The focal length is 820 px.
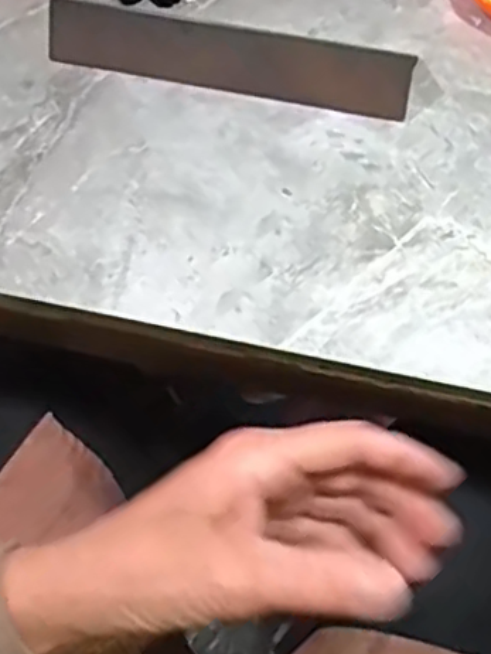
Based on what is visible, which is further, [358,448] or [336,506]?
[336,506]

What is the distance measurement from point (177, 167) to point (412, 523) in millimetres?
227

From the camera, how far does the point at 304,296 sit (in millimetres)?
416

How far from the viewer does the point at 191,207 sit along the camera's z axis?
447 mm

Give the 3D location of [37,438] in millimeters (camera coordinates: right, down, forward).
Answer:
(-138, 73, 569)

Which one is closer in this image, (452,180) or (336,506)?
(336,506)

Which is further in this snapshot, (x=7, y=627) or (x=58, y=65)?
(x=58, y=65)

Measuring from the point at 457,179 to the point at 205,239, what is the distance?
0.141 metres

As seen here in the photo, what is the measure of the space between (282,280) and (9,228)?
0.151m

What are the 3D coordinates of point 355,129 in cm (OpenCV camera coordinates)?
(6.3, -11.2, 45.9)

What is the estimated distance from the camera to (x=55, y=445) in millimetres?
570

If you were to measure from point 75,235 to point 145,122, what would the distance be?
0.269 feet

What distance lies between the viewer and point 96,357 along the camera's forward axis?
1.951ft

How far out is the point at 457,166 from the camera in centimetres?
44.2

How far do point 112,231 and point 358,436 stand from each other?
18.5 centimetres

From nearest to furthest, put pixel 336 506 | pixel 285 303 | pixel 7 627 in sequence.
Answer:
pixel 7 627 → pixel 336 506 → pixel 285 303

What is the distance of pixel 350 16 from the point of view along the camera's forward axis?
0.491 metres

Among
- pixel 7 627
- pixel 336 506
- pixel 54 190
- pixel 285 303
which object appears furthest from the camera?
pixel 54 190

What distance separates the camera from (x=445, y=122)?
456mm

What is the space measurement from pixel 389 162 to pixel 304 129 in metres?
0.053

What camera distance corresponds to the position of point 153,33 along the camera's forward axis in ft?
1.605

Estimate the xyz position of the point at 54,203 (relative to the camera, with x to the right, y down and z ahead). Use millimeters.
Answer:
(-104, -68, 455)

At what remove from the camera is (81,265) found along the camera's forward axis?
17.21 inches
